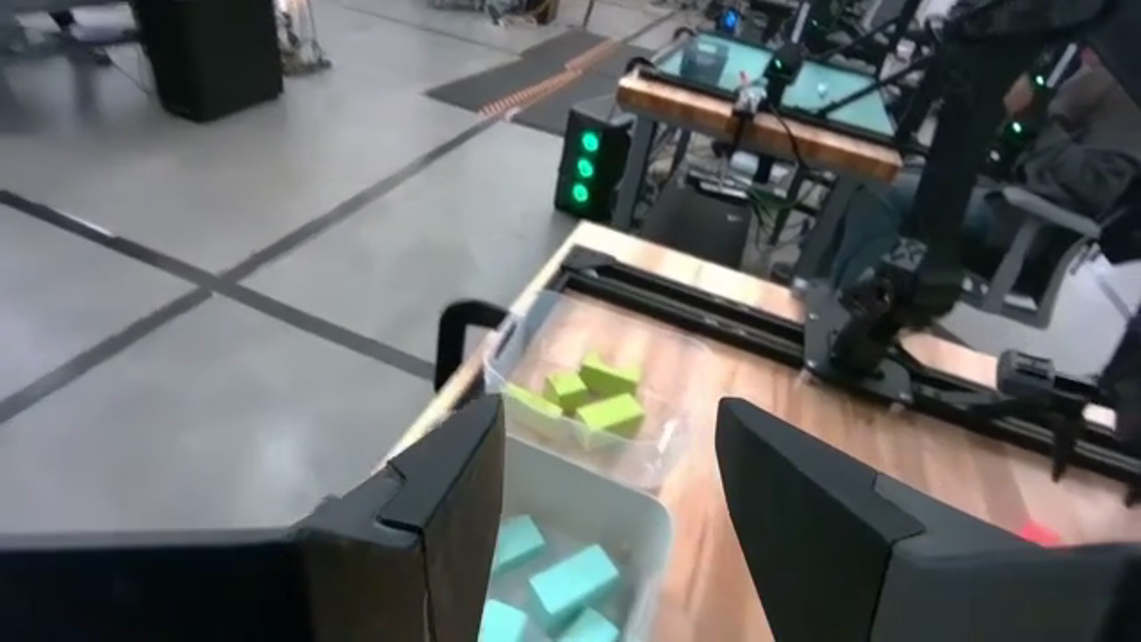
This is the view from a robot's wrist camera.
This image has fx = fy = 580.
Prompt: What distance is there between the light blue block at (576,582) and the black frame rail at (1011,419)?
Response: 57.6 cm

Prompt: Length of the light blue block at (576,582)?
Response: 6.3 cm

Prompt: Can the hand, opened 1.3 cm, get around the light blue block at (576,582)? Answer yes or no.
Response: no

